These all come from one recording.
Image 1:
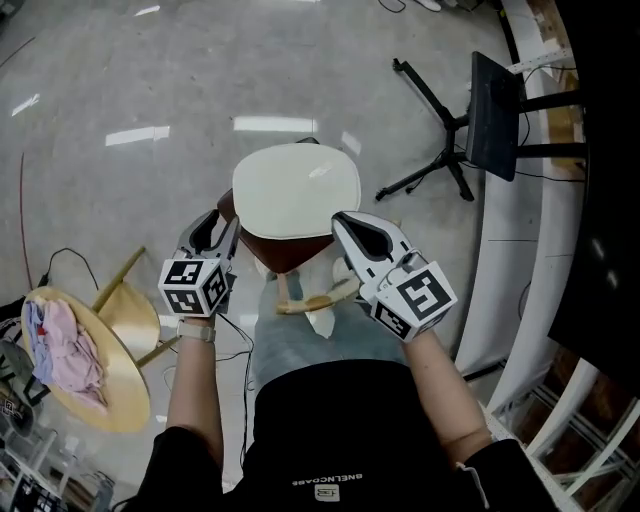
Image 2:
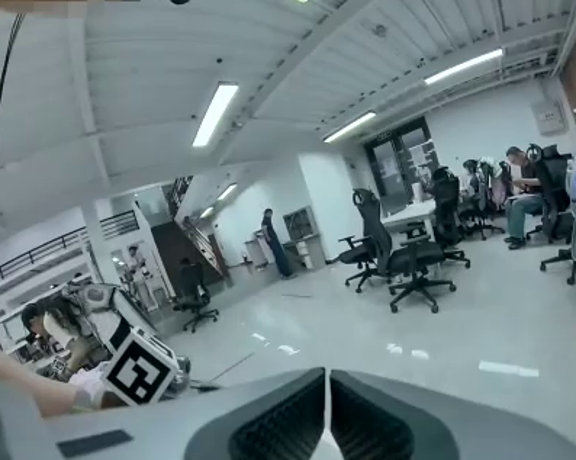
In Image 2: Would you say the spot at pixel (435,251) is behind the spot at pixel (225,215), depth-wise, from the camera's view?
no
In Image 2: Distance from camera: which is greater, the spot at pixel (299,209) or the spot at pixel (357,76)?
the spot at pixel (299,209)
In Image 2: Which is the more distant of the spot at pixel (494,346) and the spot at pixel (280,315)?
the spot at pixel (280,315)
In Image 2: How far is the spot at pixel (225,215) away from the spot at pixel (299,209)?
about 2.03 m
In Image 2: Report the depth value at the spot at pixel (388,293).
about 2.04 m
